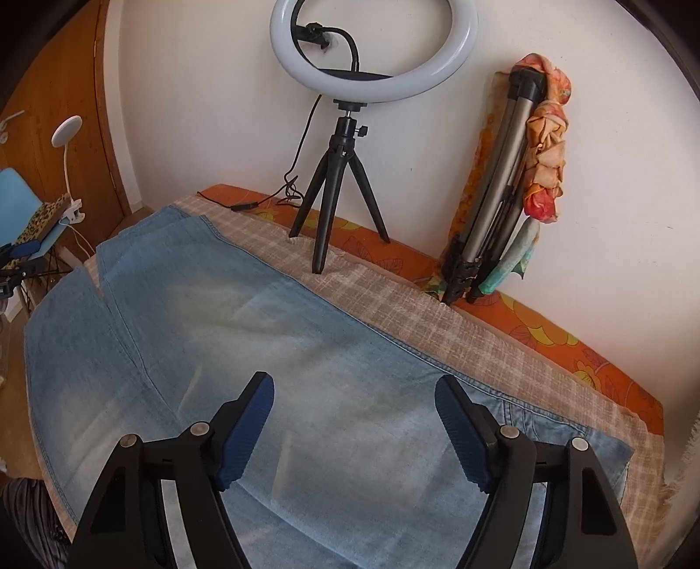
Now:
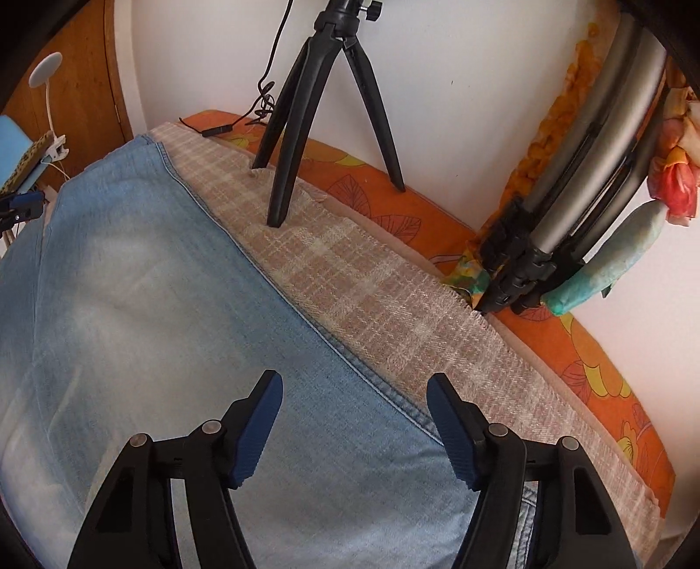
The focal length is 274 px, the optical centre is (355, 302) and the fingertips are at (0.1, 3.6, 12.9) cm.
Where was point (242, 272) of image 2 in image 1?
[309, 299]
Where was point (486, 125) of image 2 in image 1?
[432, 194]
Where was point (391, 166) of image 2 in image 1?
[379, 226]
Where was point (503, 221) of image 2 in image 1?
[450, 251]
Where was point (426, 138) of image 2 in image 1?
[398, 206]
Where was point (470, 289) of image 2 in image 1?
[436, 291]
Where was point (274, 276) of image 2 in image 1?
[329, 300]
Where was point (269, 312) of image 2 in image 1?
[331, 317]
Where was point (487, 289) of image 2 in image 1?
[446, 289]
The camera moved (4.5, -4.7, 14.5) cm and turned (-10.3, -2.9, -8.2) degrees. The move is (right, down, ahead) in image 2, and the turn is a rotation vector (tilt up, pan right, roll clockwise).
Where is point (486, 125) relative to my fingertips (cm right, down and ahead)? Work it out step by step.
In image 1: (432, 194)
Lens distortion: too large to triangulate
Estimated depth ~ 17.1 cm
Right of the camera ~ 10.7 cm
Down from the camera ~ -14.5 cm
Offset = (right, down, depth) - fingertips = (10.7, -14.5, 17.1) - (0.1, 3.6, 12.9) = (10.6, -18.1, 4.2) cm
Would the fingertips close on that exact spot? no
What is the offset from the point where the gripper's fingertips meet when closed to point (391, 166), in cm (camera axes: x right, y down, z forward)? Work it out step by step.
In image 1: (379, 226)
Lens distortion: too large to triangulate
Estimated depth ~ 25.1 cm
Right of the camera ~ 3.6 cm
Down from the camera ~ -13.8 cm
Offset = (right, down, depth) - fingertips = (3.6, -13.8, 25.1) - (0.1, 3.6, 12.9) = (3.5, -17.4, 12.2) cm
Would the fingertips close on that exact spot? no
